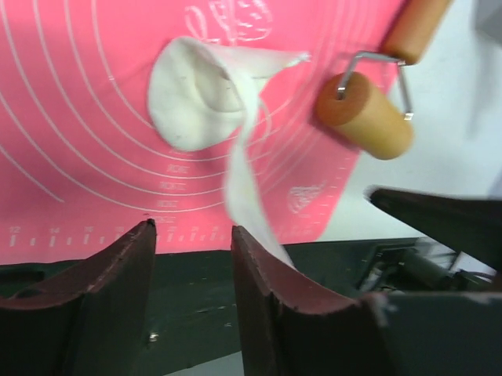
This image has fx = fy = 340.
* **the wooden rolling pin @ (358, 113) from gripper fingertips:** 15.0 cm
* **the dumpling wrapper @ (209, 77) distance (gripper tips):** 9.0 cm
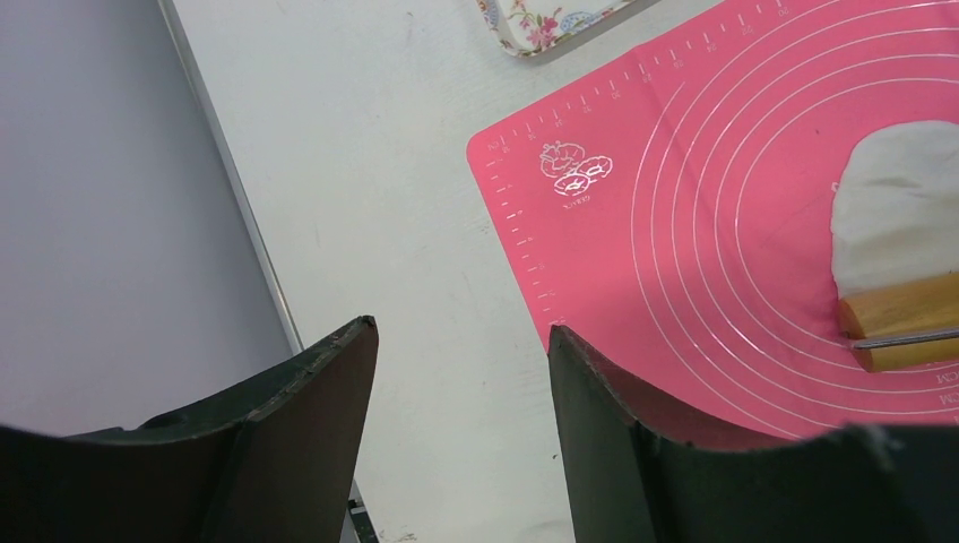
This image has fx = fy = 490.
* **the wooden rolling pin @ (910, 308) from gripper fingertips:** 24.2 cm
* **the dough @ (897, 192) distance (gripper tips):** 26.2 cm
